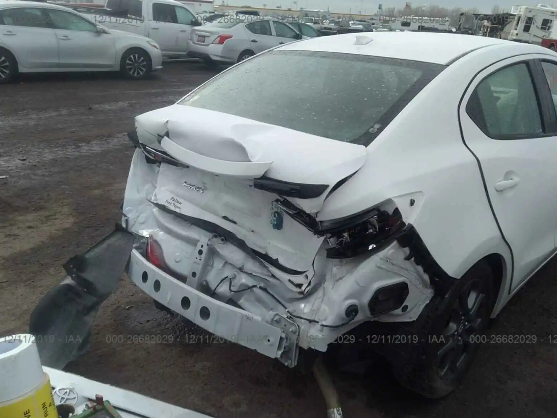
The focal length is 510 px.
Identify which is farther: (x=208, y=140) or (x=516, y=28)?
(x=516, y=28)

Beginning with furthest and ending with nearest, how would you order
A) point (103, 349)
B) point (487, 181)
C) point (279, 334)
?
point (103, 349) → point (487, 181) → point (279, 334)

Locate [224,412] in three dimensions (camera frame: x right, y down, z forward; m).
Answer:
(-0.27, 1.02, 2.56)

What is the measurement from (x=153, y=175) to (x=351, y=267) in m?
1.32

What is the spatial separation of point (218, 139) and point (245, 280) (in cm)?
63

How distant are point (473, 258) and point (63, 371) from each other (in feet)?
6.49

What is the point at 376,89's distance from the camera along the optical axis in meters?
2.58

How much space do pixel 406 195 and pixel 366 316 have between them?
0.52 metres

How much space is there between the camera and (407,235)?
6.64 feet

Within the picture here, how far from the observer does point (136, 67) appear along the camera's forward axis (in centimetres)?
1190

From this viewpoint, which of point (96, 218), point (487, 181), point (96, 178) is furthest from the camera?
point (96, 178)

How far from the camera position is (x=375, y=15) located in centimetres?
6770

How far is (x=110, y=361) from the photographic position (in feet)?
9.45

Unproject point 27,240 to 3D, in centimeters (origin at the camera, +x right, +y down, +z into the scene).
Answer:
(-203, 26, 415)

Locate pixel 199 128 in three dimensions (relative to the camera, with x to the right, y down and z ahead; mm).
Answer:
(-368, -374, 2380)

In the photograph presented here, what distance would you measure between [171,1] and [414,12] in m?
68.8

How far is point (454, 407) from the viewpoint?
8.69 ft

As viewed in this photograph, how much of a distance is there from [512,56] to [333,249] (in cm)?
175

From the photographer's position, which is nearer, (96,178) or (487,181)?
(487,181)

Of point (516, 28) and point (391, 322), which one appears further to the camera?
point (516, 28)

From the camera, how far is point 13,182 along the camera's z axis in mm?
5347

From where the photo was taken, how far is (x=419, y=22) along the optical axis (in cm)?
3344

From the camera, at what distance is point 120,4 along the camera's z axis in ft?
46.7
